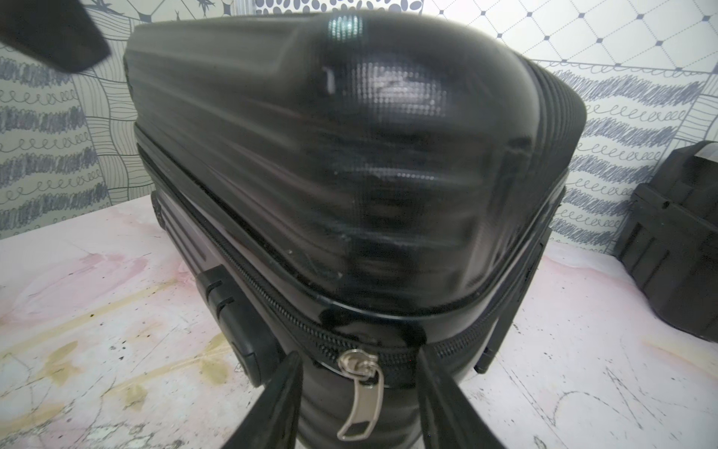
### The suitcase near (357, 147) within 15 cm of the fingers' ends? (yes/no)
yes

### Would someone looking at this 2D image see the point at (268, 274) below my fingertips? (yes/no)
no

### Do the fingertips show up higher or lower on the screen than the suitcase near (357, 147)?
lower

